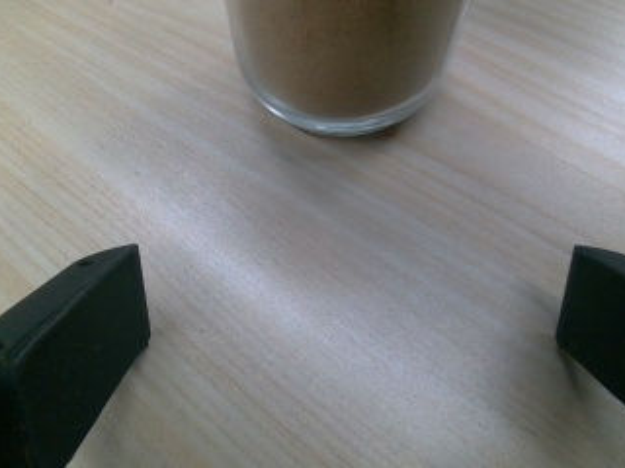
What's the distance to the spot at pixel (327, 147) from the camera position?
Approximately 10.6 cm
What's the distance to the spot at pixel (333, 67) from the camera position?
Approximately 8.3 cm
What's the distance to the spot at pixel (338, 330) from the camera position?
Approximately 8.6 cm
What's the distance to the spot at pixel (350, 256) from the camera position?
Approximately 9.3 cm
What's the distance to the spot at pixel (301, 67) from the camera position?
Approximately 8.5 cm
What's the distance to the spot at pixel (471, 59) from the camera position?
Approximately 12.0 cm
